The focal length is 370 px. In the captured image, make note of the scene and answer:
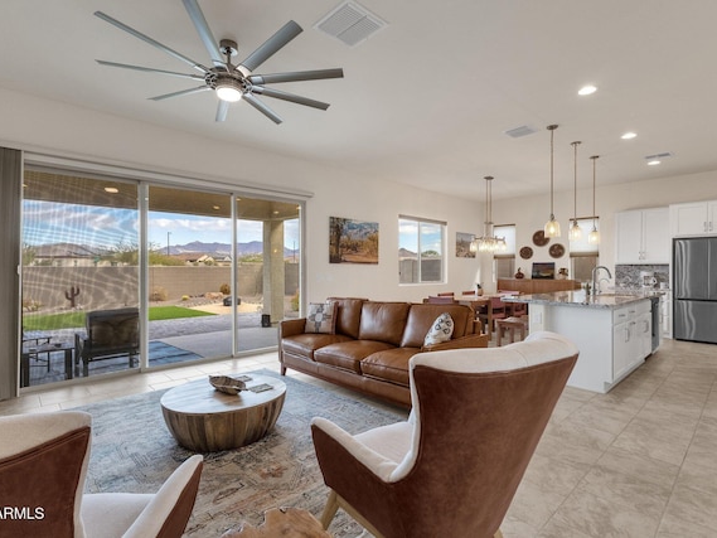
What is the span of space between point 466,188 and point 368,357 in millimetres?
5810

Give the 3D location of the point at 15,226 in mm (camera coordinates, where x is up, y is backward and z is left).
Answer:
(432, -3681, 3462)

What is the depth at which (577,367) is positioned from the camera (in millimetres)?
3961

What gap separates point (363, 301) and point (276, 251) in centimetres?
209

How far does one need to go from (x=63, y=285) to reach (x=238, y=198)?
237 cm

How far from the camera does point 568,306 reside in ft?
13.1

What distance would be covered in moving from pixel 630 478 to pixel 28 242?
5.61 metres

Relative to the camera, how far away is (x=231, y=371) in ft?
15.0

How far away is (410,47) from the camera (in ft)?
9.70

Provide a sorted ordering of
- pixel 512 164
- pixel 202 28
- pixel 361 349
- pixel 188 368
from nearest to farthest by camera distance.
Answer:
1. pixel 202 28
2. pixel 361 349
3. pixel 188 368
4. pixel 512 164

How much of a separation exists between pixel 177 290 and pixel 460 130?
4.28 m

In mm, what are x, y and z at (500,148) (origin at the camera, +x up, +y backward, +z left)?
(1782, -5415, -2094)

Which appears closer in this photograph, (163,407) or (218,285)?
(163,407)

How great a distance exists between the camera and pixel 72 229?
4.13 meters

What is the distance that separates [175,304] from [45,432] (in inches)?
183

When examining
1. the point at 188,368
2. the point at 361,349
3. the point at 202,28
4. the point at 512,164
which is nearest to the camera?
the point at 202,28

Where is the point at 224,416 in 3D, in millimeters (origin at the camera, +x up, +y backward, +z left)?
(-974, -2419, 885)

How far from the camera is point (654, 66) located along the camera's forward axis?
3.22m

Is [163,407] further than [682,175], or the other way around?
[682,175]

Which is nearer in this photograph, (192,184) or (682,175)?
(192,184)

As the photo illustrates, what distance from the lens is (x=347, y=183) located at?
667 centimetres

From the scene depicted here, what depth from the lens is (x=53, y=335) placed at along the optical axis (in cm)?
401

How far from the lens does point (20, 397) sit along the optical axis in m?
3.72
